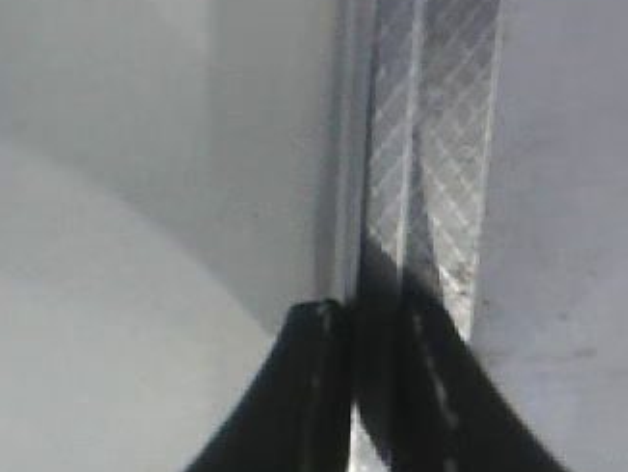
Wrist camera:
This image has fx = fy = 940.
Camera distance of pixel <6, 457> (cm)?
I'd estimate 13.1 centimeters.
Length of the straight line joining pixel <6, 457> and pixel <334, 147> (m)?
Estimated: 0.059 meters.
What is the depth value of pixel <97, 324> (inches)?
Somewhere near 4.9 inches.
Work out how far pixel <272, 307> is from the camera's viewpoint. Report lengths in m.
Estimated at 0.128 meters.
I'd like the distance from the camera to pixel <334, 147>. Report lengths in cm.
About 11.9 centimeters from the camera.
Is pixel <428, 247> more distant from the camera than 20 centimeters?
No.
